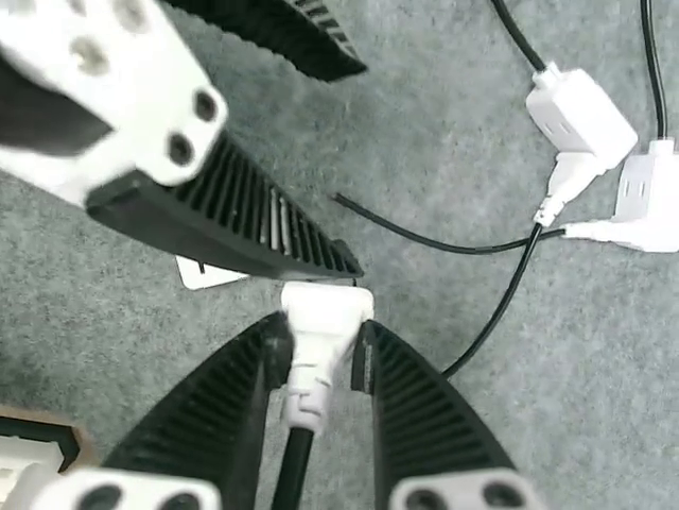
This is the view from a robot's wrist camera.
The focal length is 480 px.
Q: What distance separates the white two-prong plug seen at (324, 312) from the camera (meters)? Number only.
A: 0.121
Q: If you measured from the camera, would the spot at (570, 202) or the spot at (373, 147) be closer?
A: spot at (373, 147)
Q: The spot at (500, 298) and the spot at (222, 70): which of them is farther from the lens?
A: spot at (500, 298)
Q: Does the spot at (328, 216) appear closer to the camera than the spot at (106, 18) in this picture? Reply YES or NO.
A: NO
